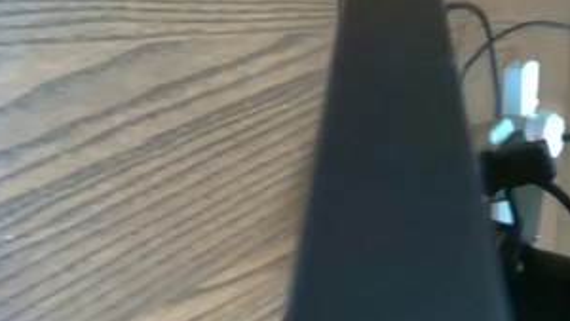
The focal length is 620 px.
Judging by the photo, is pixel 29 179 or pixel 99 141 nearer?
pixel 29 179

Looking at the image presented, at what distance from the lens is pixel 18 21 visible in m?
0.216

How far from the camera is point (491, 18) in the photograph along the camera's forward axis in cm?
60.3

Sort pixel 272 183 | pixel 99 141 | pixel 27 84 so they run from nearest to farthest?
pixel 27 84 < pixel 99 141 < pixel 272 183

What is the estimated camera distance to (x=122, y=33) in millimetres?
250

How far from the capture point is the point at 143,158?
0.891ft

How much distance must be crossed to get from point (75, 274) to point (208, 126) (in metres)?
0.087

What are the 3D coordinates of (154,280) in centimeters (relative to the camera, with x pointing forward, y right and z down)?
(29.0, -5.7, 5.2)

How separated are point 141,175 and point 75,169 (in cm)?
3.3

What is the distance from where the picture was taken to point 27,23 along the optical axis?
0.218 meters

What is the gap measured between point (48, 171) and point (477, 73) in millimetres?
460

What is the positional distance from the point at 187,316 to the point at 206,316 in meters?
0.014

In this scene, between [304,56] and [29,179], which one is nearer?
[29,179]

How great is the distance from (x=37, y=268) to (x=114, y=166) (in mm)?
47

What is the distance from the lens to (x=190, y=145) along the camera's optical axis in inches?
11.49

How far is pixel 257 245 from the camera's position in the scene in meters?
0.346

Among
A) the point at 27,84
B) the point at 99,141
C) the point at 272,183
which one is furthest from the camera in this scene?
the point at 272,183

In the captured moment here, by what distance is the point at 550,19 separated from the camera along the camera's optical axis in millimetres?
799

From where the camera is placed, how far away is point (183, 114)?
0.936ft

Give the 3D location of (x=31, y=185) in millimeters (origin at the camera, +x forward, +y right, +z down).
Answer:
(232, -90, 8)

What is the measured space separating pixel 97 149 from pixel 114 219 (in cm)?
3.2

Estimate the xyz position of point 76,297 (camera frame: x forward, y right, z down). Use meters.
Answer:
(0.257, -0.080, 0.053)
